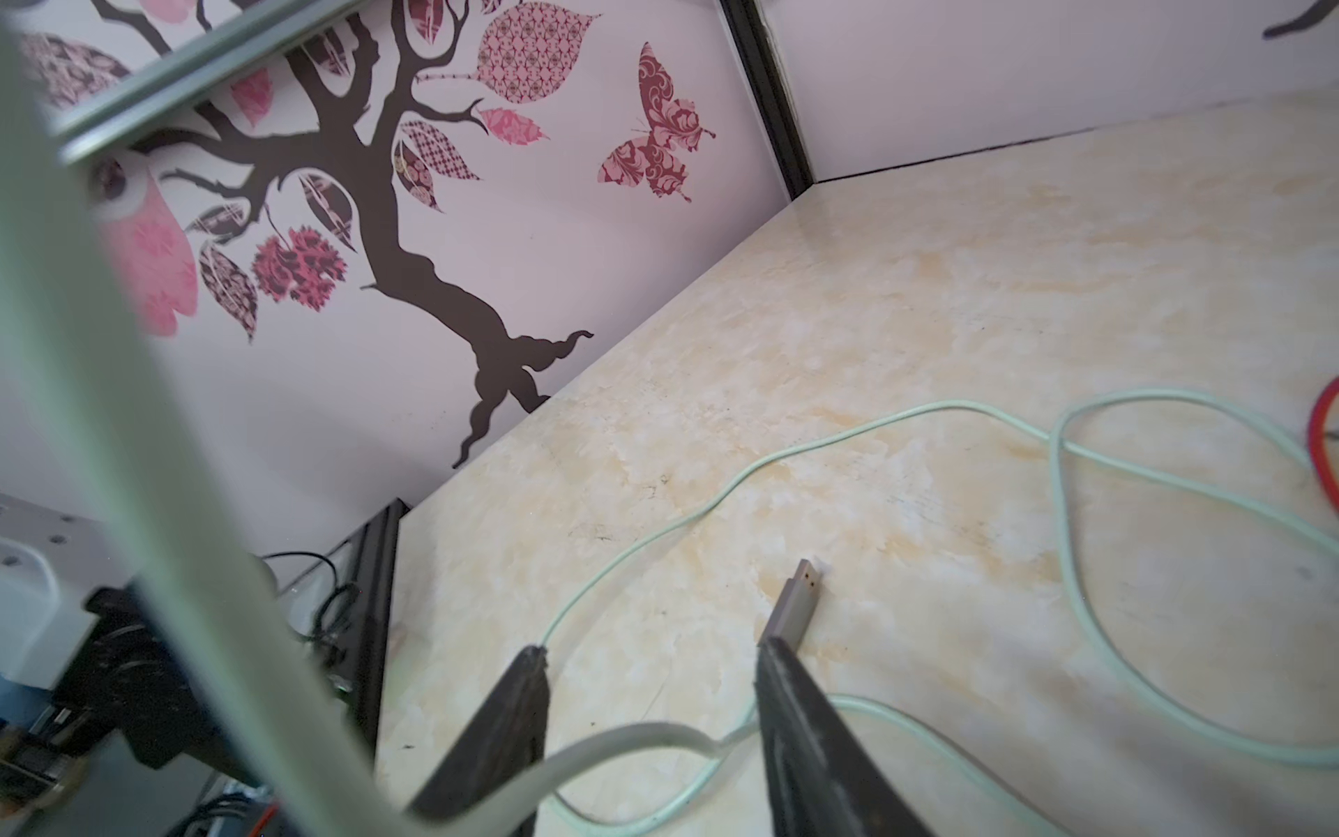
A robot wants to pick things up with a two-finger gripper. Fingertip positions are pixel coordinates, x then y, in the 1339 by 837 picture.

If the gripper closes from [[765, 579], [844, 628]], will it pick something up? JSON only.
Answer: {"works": true}

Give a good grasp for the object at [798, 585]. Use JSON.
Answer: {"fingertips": [[768, 586], [835, 617]]}

